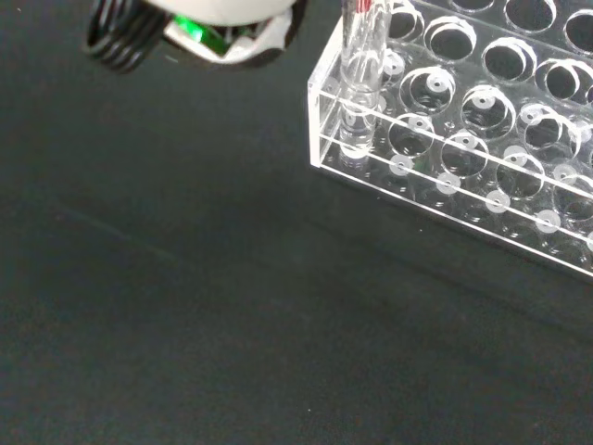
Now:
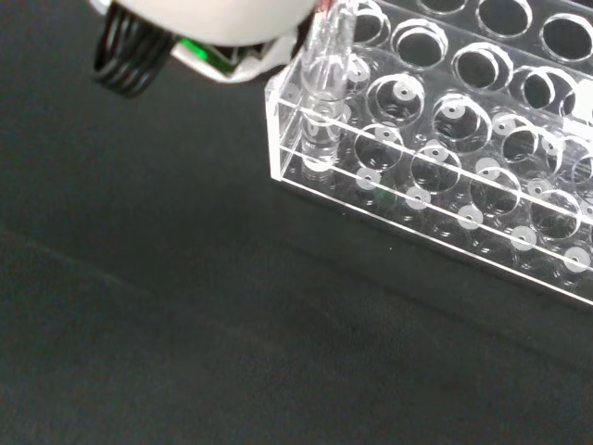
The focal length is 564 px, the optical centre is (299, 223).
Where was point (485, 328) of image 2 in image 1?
[509, 305]
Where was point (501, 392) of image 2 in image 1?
[524, 364]
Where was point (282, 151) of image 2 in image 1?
[321, 139]
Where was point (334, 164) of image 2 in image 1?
[370, 151]
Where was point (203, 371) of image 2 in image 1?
[248, 338]
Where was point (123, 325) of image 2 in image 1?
[177, 296]
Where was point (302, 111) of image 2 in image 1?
[341, 102]
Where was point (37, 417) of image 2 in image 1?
[101, 376]
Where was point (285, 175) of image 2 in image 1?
[324, 162]
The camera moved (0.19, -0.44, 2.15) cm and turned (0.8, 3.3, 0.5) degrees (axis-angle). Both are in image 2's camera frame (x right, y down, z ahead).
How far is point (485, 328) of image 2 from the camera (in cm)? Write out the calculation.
Match in image 1: (509, 305)
Lens distortion: small
With the camera's turn undone = (509, 305) rotated by (-0.8, -3.3, -0.5) degrees = (474, 310)
Shift in y = 310 - 328 = -18 px
Pixels from centre = 310 - 223 = 87 px
Depth = (focal length · move down - pixels from centre · move ahead) / shift = (564 · (-0.44) - 87 · 2.15) / (-18) = (-248.16 - 187.05) / (-18) = -435.21 / (-18) = 24.2 cm
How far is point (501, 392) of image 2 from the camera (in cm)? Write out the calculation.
Match in image 1: (524, 364)
Lens distortion: small
With the camera's turn undone = (524, 364) rotated by (-0.8, -3.3, -0.5) degrees = (489, 368)
Shift in y = 368 - 392 = -24 px
Pixels from centre = 368 - 223 = 145 px
Depth = (focal length · move down - pixels from centre · move ahead) / shift = (564 · (-0.44) - 145 · 2.15) / (-24) = (-248.16 - 311.75) / (-24) = -559.91 / (-24) = 23.3 cm
